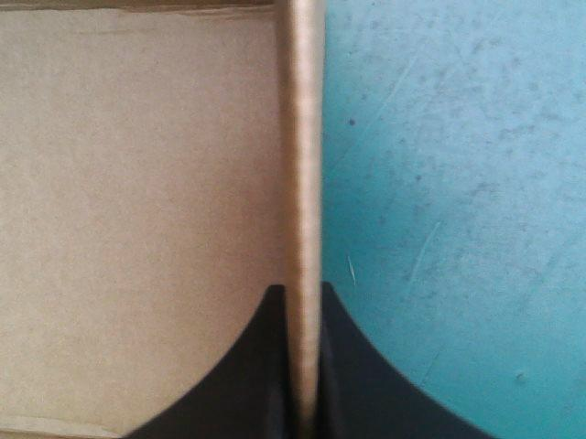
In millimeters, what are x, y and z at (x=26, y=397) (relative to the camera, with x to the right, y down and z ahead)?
(-110, 83, 189)

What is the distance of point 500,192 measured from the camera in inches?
6.35

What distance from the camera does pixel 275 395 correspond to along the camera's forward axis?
2.78 inches

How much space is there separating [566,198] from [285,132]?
0.10 metres

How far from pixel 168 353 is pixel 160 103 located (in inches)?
3.77

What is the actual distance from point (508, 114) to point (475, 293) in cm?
6.6

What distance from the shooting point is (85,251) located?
173 millimetres

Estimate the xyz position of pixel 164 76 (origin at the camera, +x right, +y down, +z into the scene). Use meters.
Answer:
(-0.044, -0.042, 0.158)

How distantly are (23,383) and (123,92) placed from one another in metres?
0.13

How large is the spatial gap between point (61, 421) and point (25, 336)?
0.04 metres

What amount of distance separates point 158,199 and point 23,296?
0.229ft

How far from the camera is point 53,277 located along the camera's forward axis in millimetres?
177

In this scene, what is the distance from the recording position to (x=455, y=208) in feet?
0.54

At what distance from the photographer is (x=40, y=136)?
0.17m

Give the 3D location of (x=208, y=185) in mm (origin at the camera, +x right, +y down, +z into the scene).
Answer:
(-30, -5, 164)

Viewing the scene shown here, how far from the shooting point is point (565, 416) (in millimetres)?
175

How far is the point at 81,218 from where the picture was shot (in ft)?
0.56

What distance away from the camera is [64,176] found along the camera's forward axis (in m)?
0.17
